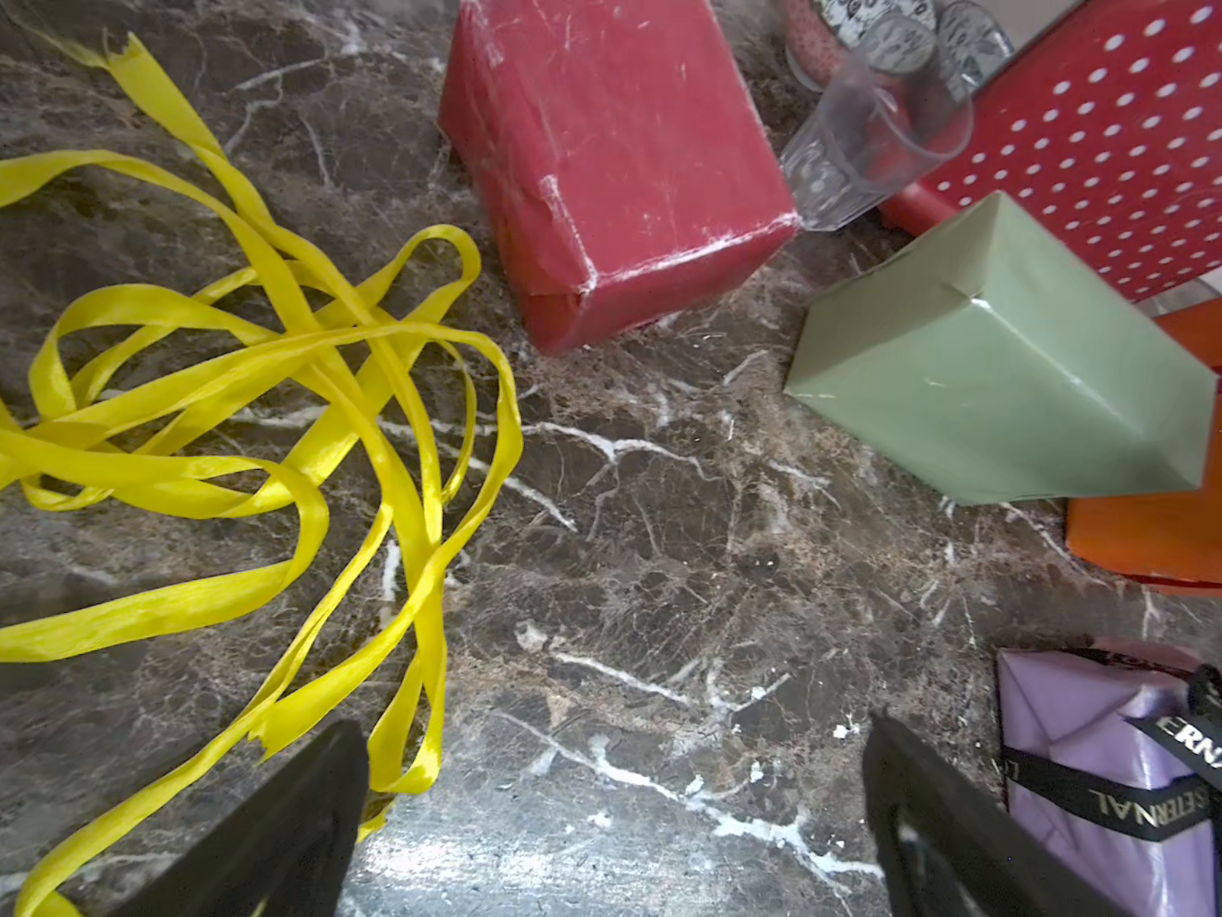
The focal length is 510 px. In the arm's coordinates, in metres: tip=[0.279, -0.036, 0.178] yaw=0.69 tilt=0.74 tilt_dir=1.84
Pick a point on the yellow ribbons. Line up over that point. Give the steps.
Yellow ribbons: pixel (124, 617)
Going straight down, the gripper lands at: (490, 636)
Gap right in the picture ~ -0.144 m
Gap up in the picture ~ 0.013 m
Picture right, in the arm's axes = (cos(yaw), sin(yaw)) = (cos(0.69), sin(0.69)) = (0.771, 0.637)
Picture up, in the arm's axes = (-sin(yaw), cos(yaw)) = (-0.637, 0.771)
Move = gap right * picture right + gap up * picture up = -0.144 * (0.771, 0.637) + 0.013 * (-0.637, 0.771) = (-0.119, -0.082) m
Goal = tip + move = (0.279, -0.036) + (-0.119, -0.082) = (0.160, -0.118) m
Length of the move = sqrt((-0.119)**2 + (-0.082)**2) = 0.145 m
Lined up to begin with (within 0.02 m)? 0.145 >= 0.02, so no
